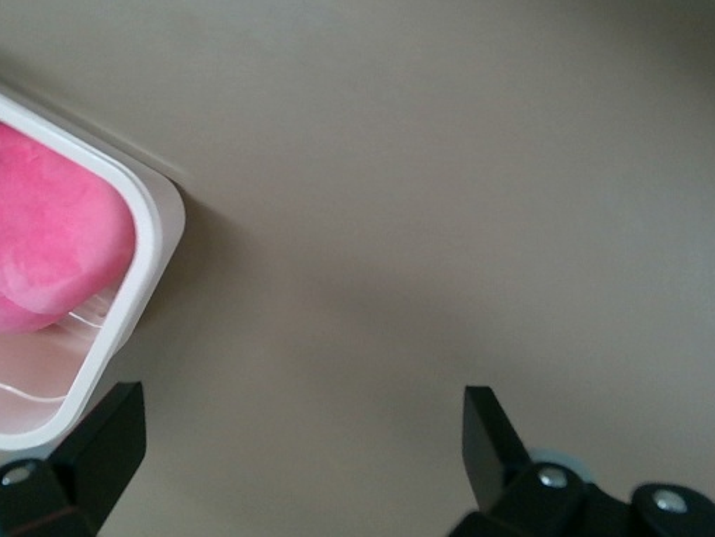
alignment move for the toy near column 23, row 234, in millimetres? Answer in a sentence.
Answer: Translate 229 mm to the left and 8 mm up.
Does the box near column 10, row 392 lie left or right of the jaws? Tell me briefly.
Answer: Left for the box near column 10, row 392.
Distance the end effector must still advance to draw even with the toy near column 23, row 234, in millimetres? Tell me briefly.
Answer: Still 245 mm.
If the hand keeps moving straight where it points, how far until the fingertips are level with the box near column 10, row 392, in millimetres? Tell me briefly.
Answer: Roughly 266 mm ahead of the tips.
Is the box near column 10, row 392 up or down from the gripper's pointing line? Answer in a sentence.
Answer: For pointing at the box near column 10, row 392, the required vertical shift in the tool frame is down.
